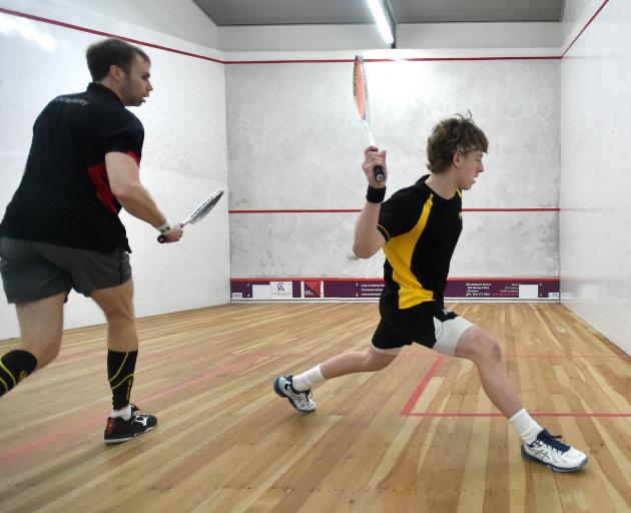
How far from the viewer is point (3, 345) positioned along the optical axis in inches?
166

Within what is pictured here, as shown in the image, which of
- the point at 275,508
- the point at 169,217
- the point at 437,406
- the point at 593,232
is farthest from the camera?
the point at 169,217

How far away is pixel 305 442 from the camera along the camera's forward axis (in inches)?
77.5

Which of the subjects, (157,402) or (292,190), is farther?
(292,190)

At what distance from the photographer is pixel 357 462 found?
69.8 inches

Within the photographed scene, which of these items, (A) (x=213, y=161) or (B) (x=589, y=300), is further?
(A) (x=213, y=161)

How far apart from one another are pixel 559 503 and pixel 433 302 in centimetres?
57

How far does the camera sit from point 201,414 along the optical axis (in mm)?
2340

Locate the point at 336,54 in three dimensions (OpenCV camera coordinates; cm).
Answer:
(21, -210, 681)

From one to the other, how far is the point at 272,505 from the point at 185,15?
5865mm

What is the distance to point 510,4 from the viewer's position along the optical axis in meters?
6.36

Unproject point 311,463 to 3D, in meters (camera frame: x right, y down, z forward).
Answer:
(-0.01, 0.56, 1.77)

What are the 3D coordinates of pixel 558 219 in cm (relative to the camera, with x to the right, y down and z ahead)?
(243, -37, 656)

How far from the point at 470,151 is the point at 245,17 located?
5661 mm

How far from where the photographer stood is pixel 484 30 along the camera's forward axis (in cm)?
668

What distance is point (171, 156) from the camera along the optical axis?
6.08m

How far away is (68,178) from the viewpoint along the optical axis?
67.6 inches

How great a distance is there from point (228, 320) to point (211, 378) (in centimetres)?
240

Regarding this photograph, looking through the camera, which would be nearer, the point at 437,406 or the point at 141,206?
the point at 141,206

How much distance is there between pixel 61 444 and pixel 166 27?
4985 millimetres

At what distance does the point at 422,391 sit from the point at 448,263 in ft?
3.21

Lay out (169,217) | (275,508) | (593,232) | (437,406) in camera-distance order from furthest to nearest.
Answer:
(169,217)
(593,232)
(437,406)
(275,508)

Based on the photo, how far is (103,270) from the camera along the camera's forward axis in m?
1.77
